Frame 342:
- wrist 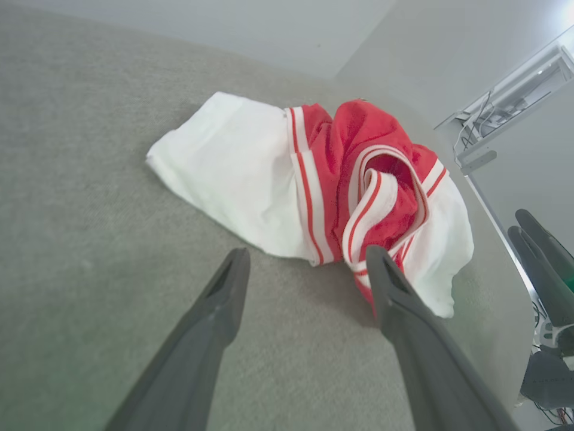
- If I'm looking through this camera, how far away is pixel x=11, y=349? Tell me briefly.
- It's about 11.5 centimeters away.
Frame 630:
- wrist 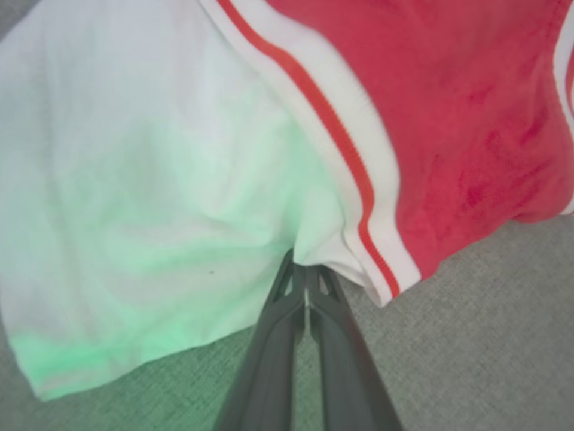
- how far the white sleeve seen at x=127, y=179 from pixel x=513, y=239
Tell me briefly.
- That's roughly 14.4 centimeters.
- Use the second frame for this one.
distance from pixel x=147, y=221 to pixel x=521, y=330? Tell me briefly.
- About 14.8 centimeters.
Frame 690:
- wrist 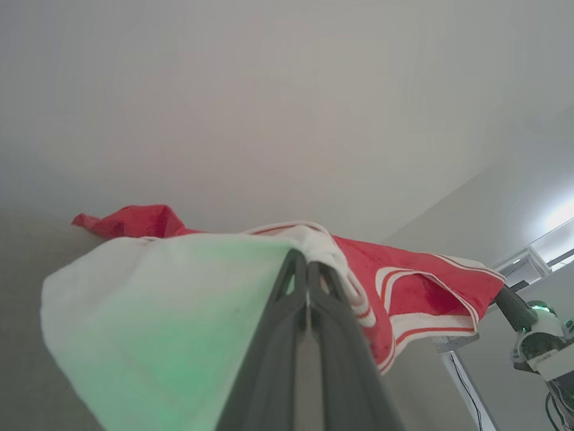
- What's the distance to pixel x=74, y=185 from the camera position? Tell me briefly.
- About 39.5 centimeters from the camera.
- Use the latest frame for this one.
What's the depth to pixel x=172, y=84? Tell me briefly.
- It's roughly 33.7 centimeters from the lens.
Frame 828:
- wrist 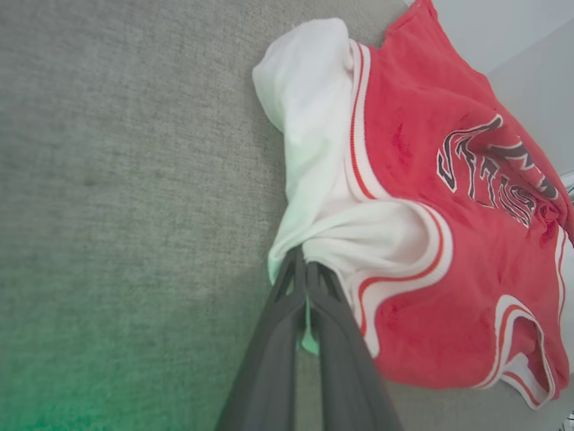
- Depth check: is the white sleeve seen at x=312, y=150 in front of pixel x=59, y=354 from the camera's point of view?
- No.
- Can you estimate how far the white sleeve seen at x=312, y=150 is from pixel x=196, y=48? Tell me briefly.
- About 5.8 centimeters, straight-line.
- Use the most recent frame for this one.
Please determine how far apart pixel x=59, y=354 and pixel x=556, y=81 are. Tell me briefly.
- Just about 109.4 centimeters.
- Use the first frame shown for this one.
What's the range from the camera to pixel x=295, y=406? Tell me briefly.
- Approximately 16.5 centimeters.
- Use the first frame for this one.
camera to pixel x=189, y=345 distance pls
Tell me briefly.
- About 7.0 centimeters.
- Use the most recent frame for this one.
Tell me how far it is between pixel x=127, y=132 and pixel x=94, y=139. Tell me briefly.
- 0.9 centimeters
